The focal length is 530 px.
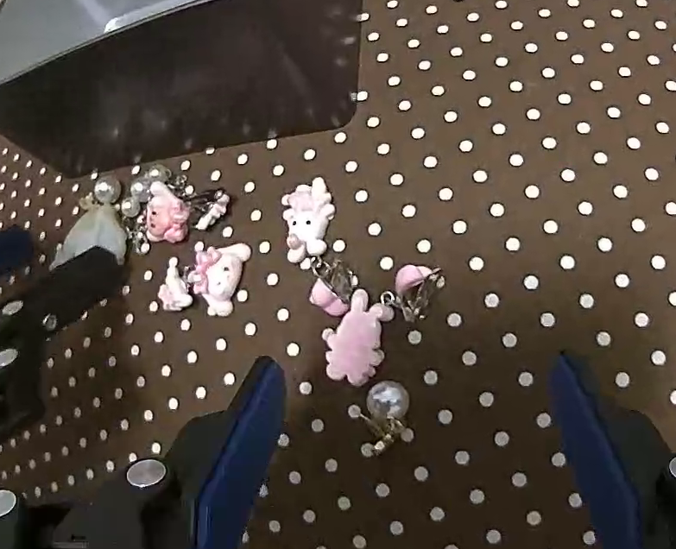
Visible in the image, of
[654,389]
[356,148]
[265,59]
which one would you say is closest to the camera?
[654,389]

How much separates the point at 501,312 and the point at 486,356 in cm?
1.3

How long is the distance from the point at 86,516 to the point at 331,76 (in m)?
0.137

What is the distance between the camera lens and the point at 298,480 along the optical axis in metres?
0.150

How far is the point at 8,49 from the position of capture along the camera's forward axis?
0.601 ft

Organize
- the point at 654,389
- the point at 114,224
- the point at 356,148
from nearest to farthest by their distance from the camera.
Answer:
the point at 654,389 < the point at 356,148 < the point at 114,224

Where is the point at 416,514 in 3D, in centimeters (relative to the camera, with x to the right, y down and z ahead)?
(2.0, 6.6, 13.6)

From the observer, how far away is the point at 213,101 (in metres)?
0.164

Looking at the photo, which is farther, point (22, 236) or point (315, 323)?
point (22, 236)

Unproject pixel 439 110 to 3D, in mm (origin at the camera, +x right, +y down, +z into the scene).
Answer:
(32, -54, 167)

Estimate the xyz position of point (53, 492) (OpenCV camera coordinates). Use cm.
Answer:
(-11.7, 8.8, 18.0)

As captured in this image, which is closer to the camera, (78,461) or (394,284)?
(394,284)

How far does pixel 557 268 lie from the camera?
0.140 meters

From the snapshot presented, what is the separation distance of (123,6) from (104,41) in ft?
0.435

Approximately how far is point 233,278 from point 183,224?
30 mm

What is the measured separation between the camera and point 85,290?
16.6 centimetres

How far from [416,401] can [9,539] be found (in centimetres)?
11.0

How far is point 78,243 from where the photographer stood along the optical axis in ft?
0.642

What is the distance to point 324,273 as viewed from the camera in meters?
0.159

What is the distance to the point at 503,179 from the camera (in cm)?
15.3

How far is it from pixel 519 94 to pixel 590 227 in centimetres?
5.1

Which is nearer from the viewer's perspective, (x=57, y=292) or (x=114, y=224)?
(x=57, y=292)

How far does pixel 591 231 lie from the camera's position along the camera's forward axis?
0.139m
